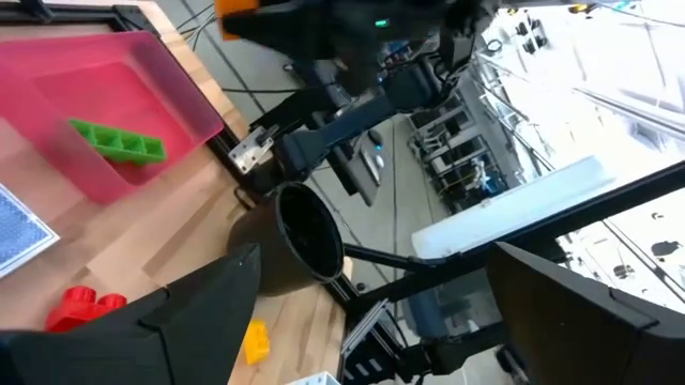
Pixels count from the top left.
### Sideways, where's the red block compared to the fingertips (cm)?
25.8 centimetres to the left, more or less.

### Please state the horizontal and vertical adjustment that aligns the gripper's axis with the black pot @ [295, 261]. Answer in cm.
Move 8.1 centimetres to the left and 19.8 centimetres down.

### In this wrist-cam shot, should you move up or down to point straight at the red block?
Go down.

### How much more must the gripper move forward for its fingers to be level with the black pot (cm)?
Around 33.1 centimetres to go.

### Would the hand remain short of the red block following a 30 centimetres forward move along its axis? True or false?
False

